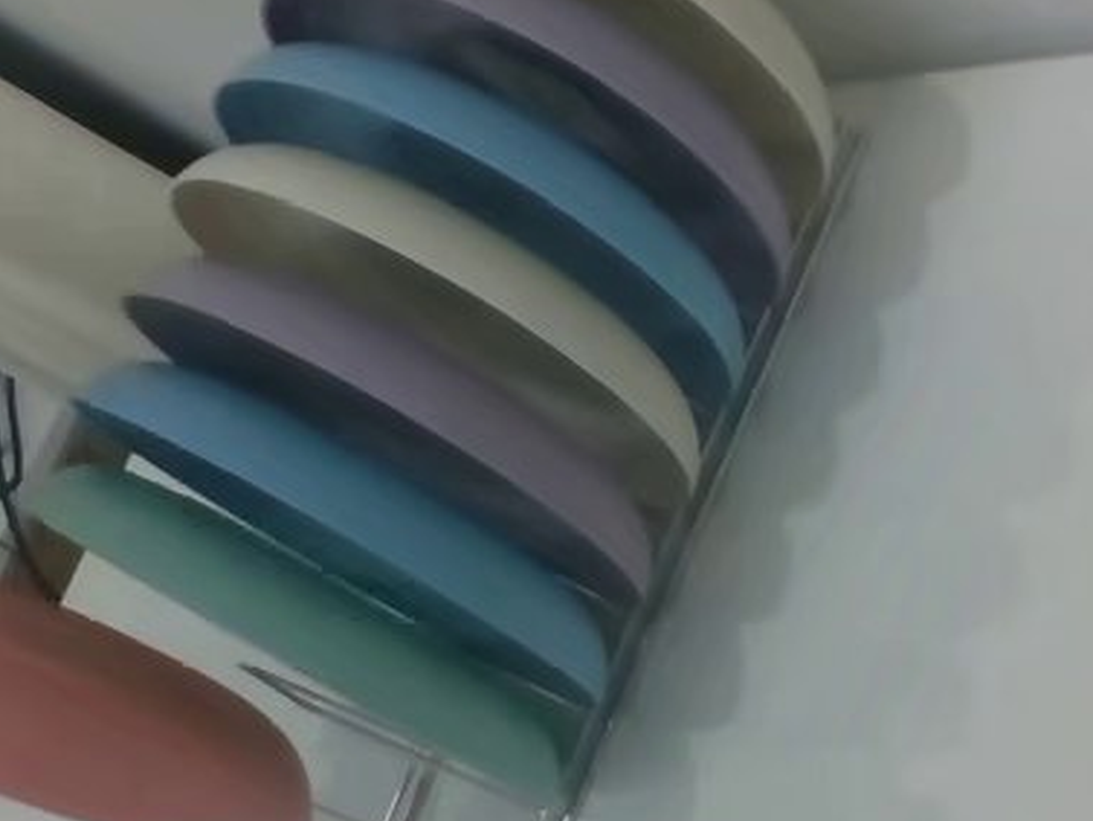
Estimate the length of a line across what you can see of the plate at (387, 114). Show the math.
Physical size ≈ 16.4 cm
Opposite edges: (261, 58), (739, 337)
Size in the image = √((739 − 261)² + (337 − 58)²) = 553 px
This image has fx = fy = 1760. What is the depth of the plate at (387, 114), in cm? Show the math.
Depth = focal length × physical size / size in the image = 1760 × 16.4 / 553 = 52.2 cm
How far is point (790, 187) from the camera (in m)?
0.575
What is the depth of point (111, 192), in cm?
100.6
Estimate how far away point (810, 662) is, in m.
0.545
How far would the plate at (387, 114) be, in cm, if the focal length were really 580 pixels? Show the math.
Depth = focal length × physical size / size in the image = 580 × 16.4 / 553 = 17.2 cm
